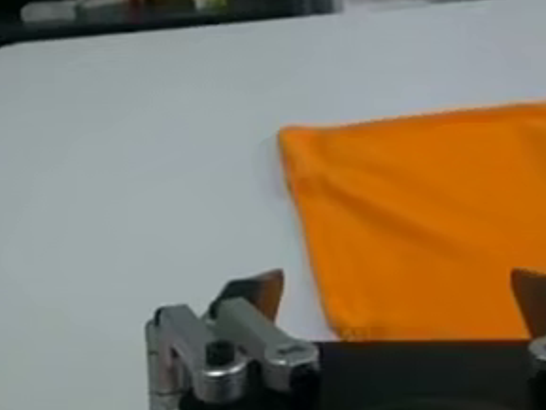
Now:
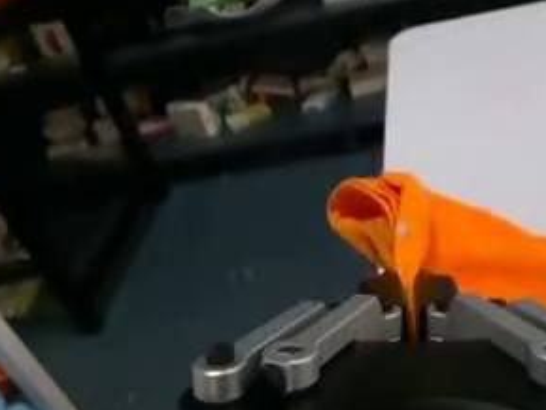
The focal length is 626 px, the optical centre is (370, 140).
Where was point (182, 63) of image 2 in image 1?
out of view
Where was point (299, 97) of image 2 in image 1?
out of view
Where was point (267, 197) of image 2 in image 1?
out of view
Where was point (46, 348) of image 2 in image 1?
out of view
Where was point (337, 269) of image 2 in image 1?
hidden
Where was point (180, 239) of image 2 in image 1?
out of view
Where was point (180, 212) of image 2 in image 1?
out of view
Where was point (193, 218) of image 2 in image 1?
out of view
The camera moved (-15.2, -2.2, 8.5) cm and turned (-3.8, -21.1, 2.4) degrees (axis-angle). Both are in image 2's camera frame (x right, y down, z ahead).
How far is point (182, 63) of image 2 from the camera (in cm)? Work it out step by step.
In image 1: out of view, so can't triangulate
Depth by eye ≈ 201.0 cm
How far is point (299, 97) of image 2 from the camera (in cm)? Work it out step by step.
In image 1: out of view, so can't triangulate
Depth by eye ≈ 196.6 cm
